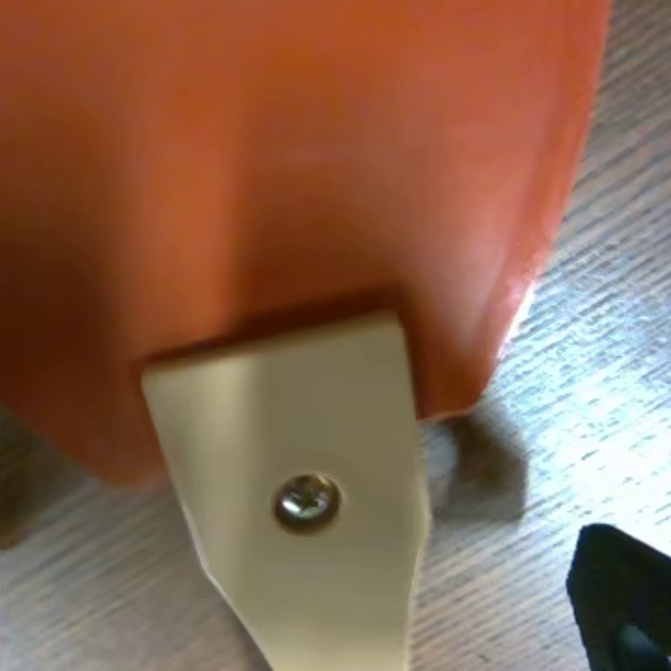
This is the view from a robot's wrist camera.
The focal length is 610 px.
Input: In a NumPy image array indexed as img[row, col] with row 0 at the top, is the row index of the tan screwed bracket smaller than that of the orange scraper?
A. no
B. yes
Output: A
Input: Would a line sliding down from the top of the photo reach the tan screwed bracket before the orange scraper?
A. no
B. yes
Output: A
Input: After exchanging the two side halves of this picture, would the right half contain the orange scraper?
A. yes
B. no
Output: A
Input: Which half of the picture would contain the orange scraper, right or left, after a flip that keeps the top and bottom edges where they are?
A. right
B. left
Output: A
